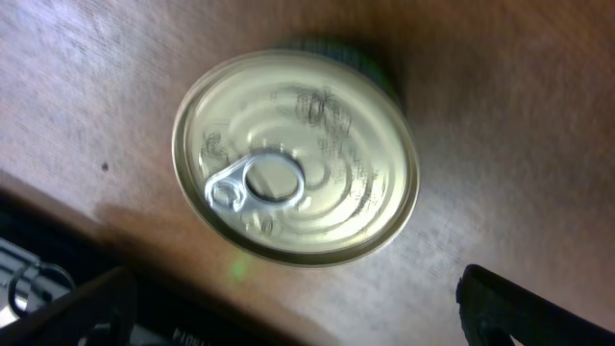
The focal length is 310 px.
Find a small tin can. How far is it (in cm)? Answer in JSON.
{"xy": [295, 160], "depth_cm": 9.1}
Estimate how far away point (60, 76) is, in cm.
12.9
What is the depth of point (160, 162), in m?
0.144
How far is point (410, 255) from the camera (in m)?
0.147
